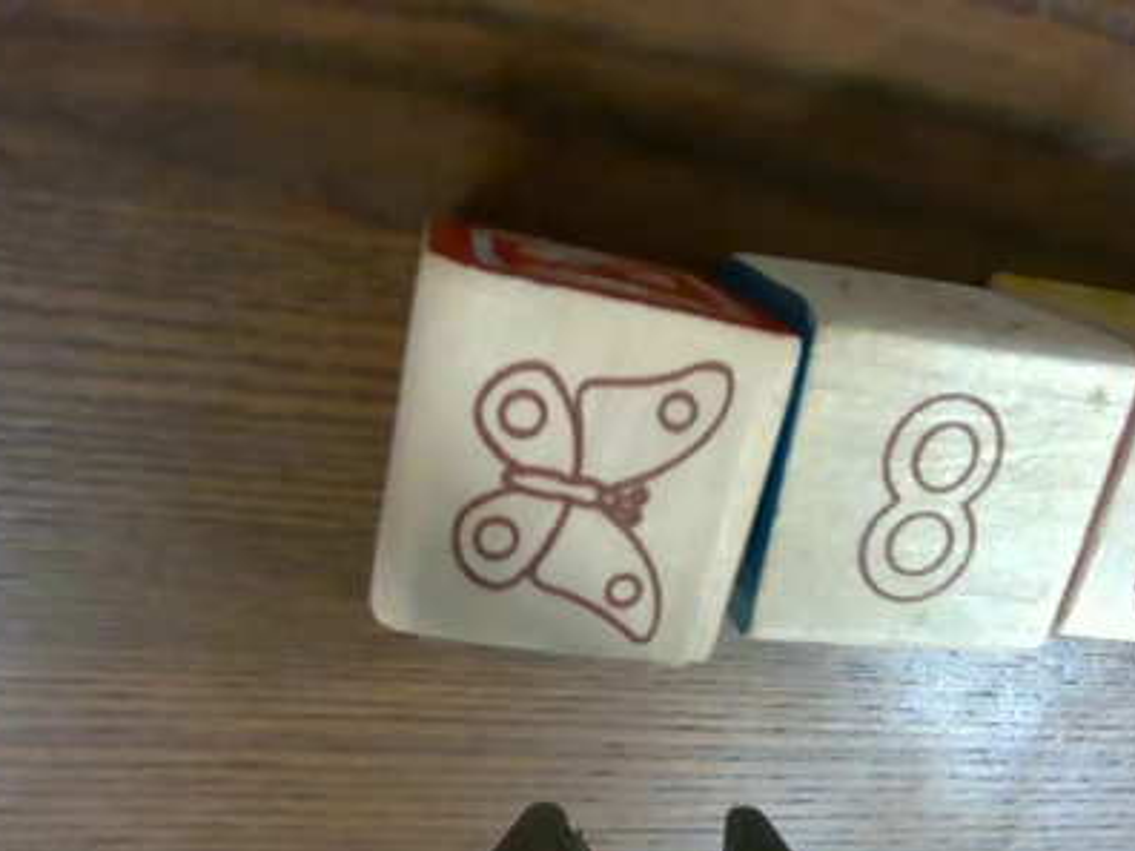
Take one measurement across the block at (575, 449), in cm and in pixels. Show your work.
Actual size: about 2.9 cm
Endpoints: (398, 422), (763, 479)
Size in pixels = sqrt((763 - 398)^2 + (479 - 422)^2) = 369 px
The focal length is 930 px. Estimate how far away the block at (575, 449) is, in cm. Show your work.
Distance = focal length * actual size / size in pixels = 930 * 2.9 / 369 = 7.3 cm
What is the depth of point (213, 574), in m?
0.10
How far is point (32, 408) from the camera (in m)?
0.09
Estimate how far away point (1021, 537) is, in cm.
8.2
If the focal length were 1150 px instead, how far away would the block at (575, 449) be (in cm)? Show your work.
Distance = focal length * actual size / size in pixels = 1150 * 2.9 / 369 = 9.0 cm
